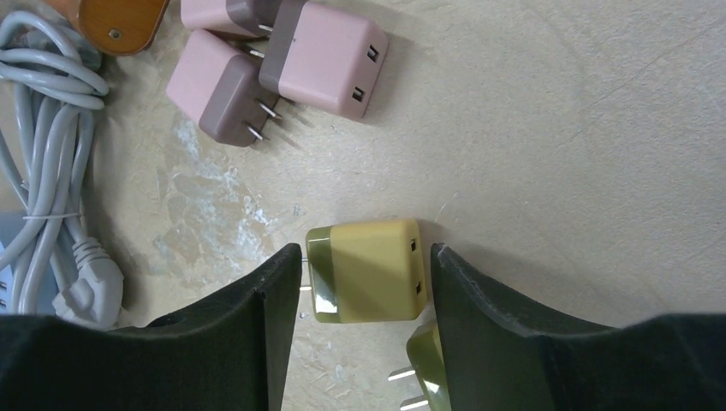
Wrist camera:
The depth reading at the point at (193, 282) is 0.22 m.
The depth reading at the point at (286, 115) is 0.19 m.
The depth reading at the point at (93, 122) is 0.24 m.
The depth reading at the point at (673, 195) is 0.13 m.
